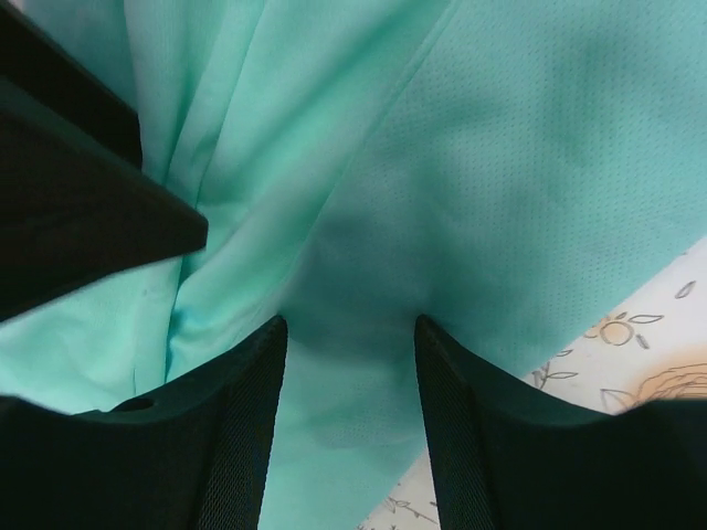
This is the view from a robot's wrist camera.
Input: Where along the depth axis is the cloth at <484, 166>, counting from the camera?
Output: 0.116 m
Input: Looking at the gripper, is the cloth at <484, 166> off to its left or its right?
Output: right
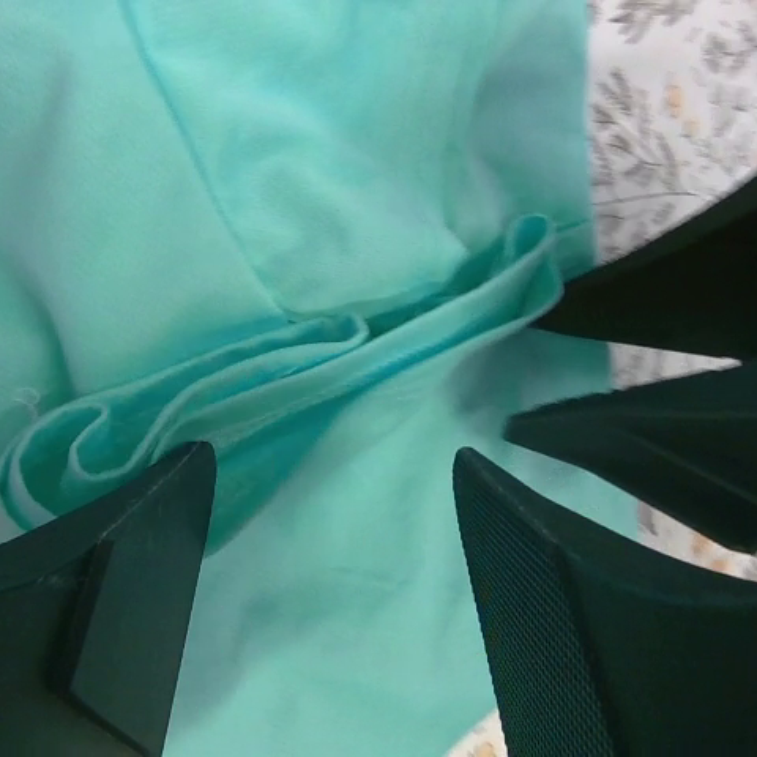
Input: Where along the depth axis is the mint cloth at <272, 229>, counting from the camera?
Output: 0.161 m
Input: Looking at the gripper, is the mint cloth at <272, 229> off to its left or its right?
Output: left
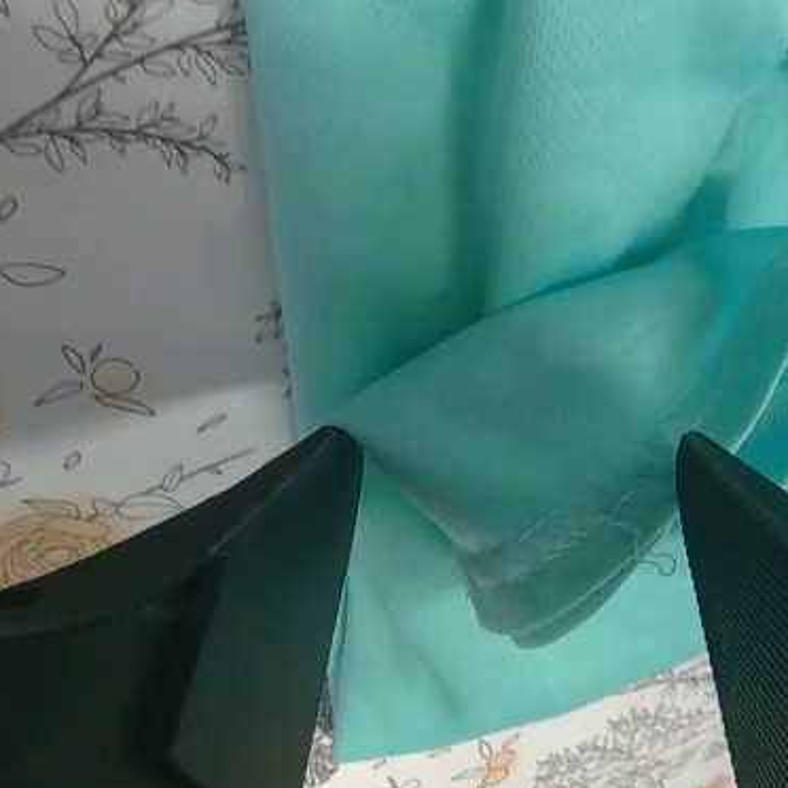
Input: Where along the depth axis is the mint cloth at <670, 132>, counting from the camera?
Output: 0.149 m
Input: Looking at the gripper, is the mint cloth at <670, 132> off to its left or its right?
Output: right
